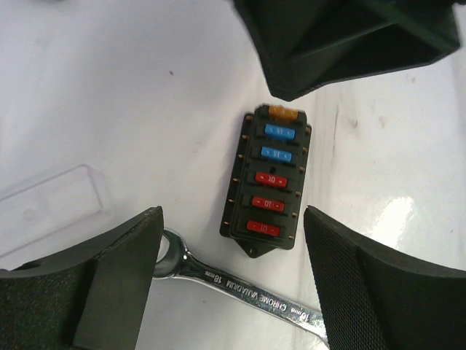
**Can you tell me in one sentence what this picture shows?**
A dark gripper is over a white surface holding a black fuse block with blue, red and orange fuses, a chrome wrench, and a clear plastic item at the left.

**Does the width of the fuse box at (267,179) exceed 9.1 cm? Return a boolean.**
False

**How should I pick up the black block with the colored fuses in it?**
Grip it gently by its long black sides so you don't press on or dislodge the fuses.

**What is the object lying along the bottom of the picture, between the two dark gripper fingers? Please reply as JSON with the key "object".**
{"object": "chrome vanadium wrench"}

